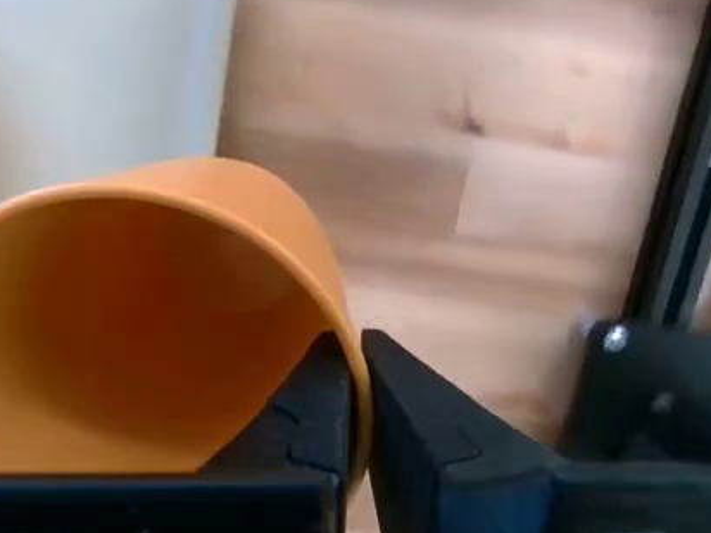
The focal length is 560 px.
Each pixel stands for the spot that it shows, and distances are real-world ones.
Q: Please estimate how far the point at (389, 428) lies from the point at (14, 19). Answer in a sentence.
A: A straight line from the point at (389, 428) to the point at (14, 19) would be 24.6 centimetres long.
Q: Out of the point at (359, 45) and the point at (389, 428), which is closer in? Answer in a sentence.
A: Of the point at (359, 45) and the point at (389, 428), the one in front from the camera's view is the point at (389, 428).
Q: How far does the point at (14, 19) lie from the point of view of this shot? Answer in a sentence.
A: The distance between the camera and the point at (14, 19) comes out to 22.5 centimetres.
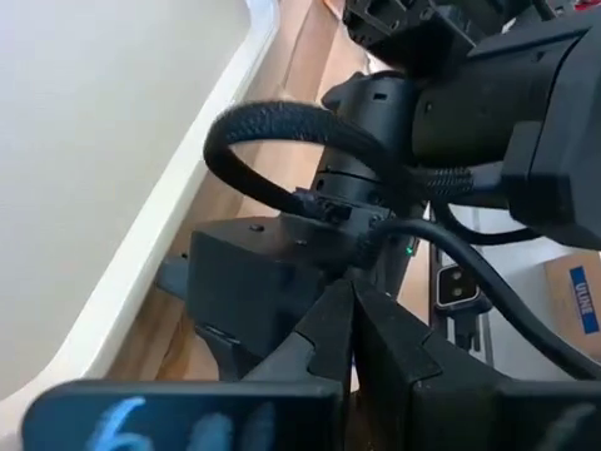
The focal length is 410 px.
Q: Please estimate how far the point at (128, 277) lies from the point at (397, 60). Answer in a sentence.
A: A straight line from the point at (128, 277) to the point at (397, 60) would be 17.1 centimetres long.
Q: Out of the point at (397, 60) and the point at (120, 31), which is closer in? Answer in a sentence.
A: Of the point at (397, 60) and the point at (120, 31), the one in front from the camera's view is the point at (397, 60).
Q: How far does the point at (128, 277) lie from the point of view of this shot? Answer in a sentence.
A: The distance between the camera and the point at (128, 277) comes out to 21.5 centimetres.
